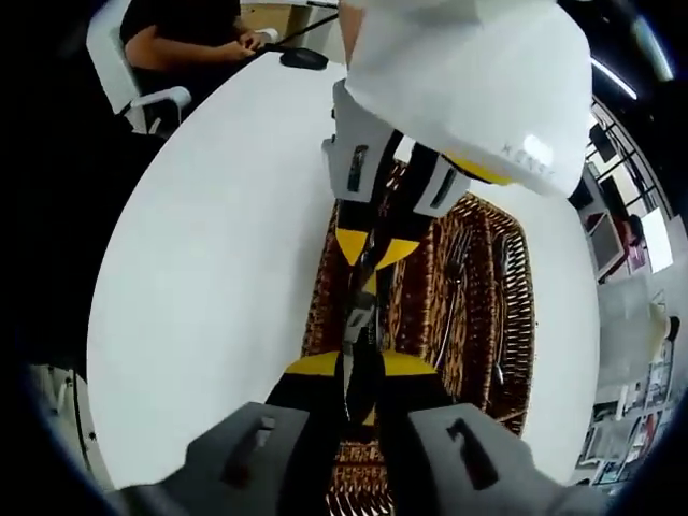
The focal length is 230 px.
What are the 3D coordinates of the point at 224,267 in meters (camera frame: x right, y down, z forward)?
(-0.117, 0.015, 0.177)

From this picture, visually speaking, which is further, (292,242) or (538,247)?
(538,247)

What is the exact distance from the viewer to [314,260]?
21.0cm

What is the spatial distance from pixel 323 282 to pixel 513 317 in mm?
247

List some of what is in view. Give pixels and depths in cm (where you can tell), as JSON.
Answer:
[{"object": "round white table", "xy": [215, 247], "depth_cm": 17.9}, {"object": "person", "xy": [188, 32]}, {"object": "tray", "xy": [514, 323], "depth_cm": 23.0}]

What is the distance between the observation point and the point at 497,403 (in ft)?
0.606

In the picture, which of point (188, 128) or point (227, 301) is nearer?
point (227, 301)

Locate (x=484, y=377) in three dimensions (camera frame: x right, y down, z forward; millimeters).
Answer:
(125, 125, 170)

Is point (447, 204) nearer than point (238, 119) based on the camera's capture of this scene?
Yes

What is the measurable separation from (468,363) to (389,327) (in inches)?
3.99

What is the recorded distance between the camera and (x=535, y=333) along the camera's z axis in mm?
267

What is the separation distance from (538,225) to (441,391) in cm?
49.0

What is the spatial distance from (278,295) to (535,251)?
1.450 feet

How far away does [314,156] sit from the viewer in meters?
0.255

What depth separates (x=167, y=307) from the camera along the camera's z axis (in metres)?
0.142

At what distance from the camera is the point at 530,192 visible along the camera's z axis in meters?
0.418

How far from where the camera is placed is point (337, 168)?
113mm

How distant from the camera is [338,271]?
188 millimetres
